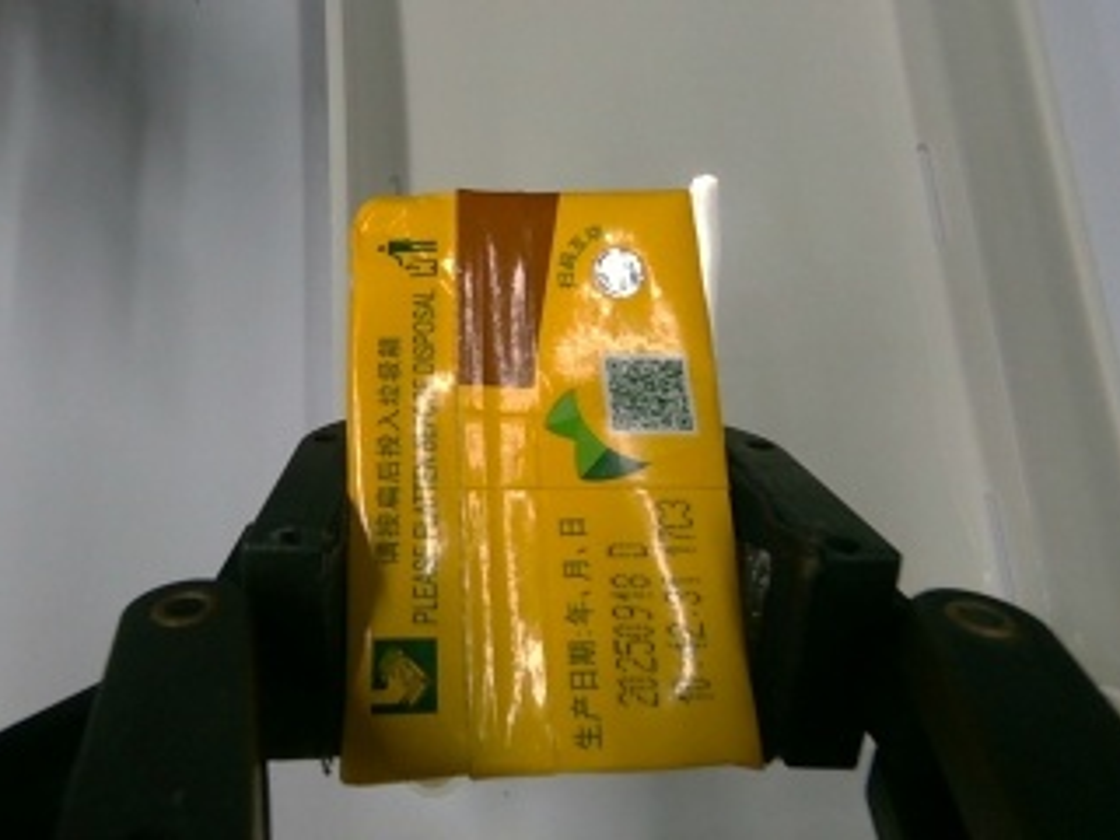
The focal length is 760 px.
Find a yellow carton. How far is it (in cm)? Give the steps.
Location: (547, 656)
Endpoints: (525, 194), (551, 771)
Size in the image = √((551 − 525)² + (771 − 194)²) = 578 px
Actual size ≈ 6.1 cm
Depth = focal length × actual size ÷ size in the image = 760 × 6.1 ÷ 578 = 8.0 cm
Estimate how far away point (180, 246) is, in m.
0.256
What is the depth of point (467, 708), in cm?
7.3
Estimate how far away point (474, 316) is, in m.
0.083
